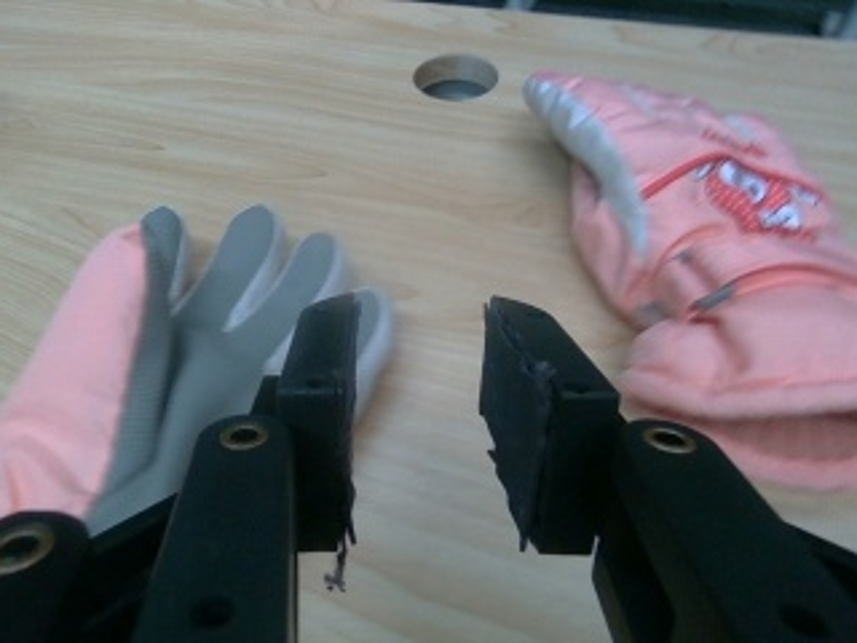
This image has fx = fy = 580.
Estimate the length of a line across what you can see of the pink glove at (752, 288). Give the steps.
Real span ~ 15.5 cm
Opposite edges: (689, 99), (818, 486)
Span in pixels = sqrt((818 - 689)**2 + (486 - 99)**2) = 408 px
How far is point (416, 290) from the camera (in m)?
0.248
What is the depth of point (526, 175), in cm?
28.6
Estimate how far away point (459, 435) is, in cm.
20.7
